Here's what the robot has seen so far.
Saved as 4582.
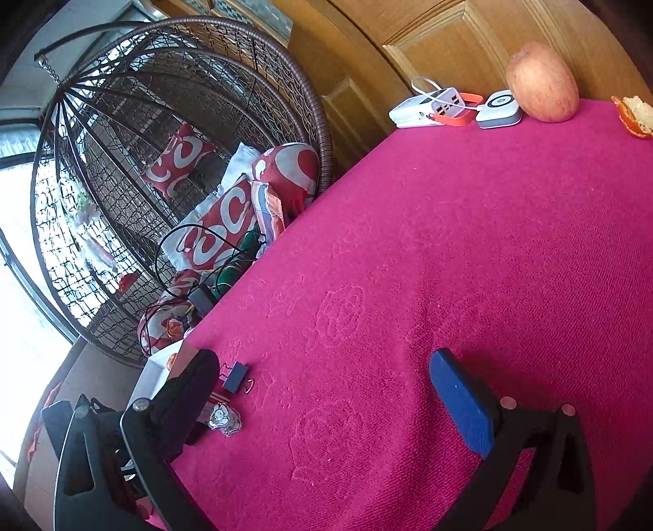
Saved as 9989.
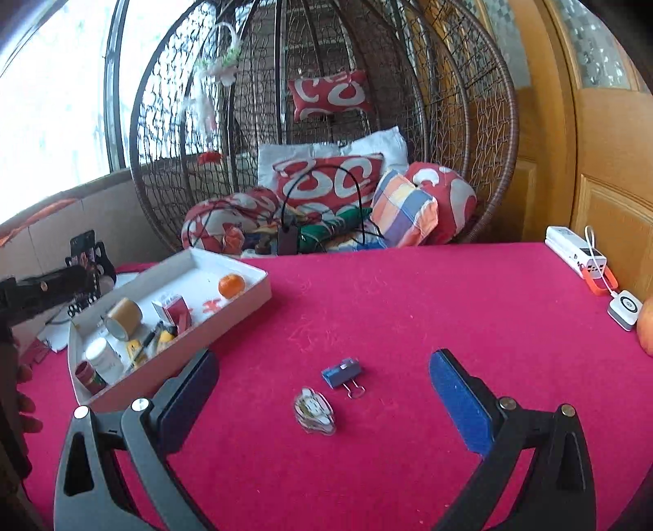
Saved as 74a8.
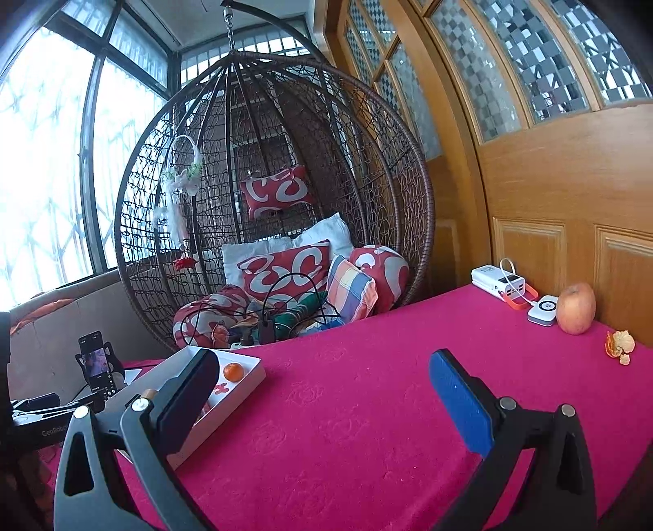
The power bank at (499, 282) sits 45.9 cm from the camera.
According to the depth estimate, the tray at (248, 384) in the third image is 39.5 cm from the camera.
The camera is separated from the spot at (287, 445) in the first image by 14.5 cm.
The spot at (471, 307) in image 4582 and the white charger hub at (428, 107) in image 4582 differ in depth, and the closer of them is the spot at (471, 307) in image 4582.
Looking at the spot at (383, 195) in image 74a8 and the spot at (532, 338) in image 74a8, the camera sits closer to the spot at (532, 338) in image 74a8.
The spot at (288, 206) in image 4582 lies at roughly 43.5 cm from the camera.
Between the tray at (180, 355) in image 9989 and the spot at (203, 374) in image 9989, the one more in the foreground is the spot at (203, 374) in image 9989.
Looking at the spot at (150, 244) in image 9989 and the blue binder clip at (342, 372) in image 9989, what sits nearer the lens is the blue binder clip at (342, 372) in image 9989.
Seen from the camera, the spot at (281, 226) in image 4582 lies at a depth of 46.3 cm.
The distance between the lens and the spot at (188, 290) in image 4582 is 71.3 cm.
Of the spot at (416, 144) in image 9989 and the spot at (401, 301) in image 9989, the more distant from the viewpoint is the spot at (416, 144) in image 9989.
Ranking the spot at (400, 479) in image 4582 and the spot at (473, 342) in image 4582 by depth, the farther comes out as the spot at (473, 342) in image 4582.
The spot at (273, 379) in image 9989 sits 23.0 cm from the camera.
